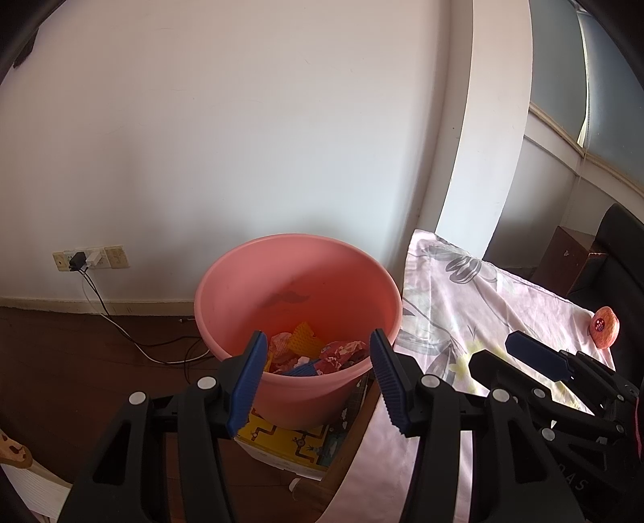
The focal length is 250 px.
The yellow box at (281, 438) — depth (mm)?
330

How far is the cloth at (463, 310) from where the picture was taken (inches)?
12.0

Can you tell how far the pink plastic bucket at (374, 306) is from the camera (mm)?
311

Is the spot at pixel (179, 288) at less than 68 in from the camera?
yes

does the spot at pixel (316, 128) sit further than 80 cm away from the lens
no

